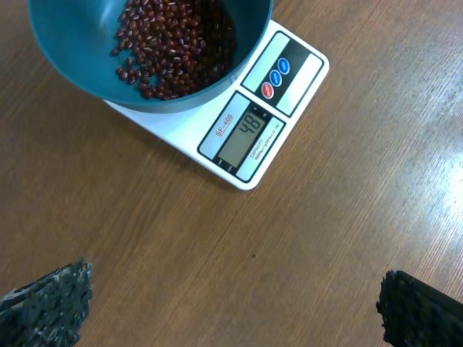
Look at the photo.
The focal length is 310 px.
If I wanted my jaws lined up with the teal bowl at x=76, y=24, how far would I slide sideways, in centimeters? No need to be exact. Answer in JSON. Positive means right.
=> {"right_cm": -13}
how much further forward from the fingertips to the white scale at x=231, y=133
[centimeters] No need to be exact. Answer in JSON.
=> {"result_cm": 20}
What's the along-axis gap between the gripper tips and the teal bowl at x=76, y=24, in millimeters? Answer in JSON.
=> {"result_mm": 208}
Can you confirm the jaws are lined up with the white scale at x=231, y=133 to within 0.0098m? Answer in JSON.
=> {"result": false}
